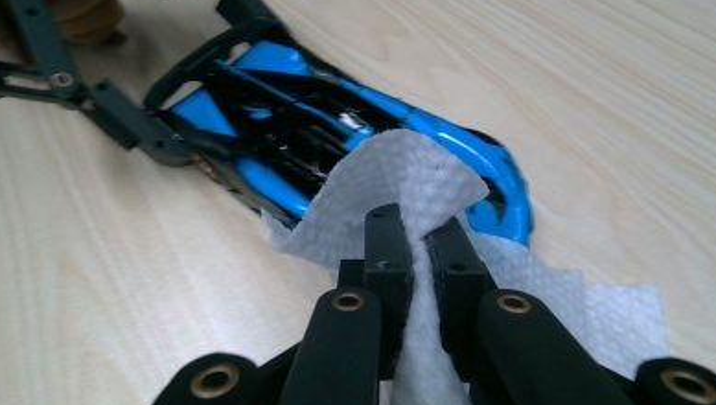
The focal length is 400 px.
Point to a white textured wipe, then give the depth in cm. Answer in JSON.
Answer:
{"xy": [411, 196], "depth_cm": 9.1}

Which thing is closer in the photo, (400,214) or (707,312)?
(400,214)

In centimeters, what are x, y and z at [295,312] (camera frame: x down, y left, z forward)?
(3.7, 2.1, 13.6)

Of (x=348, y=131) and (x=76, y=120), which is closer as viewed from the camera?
(x=348, y=131)

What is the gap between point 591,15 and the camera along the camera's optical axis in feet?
0.687

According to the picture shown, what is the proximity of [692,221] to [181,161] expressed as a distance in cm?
19.2

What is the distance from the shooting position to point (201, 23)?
0.237m

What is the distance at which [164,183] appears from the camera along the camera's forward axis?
173 mm

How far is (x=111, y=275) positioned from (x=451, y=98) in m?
0.159

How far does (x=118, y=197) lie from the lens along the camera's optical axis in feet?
0.559

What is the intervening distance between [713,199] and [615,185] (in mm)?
33

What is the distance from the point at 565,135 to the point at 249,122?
0.424 feet

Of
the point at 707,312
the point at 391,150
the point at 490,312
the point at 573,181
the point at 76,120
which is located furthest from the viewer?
the point at 76,120

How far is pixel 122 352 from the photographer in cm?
13.4

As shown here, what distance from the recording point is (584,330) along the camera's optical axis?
9.3cm

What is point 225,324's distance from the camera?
0.447 feet

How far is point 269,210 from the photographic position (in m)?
0.141

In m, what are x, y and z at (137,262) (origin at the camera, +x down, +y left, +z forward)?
(0.023, 0.083, 0.152)
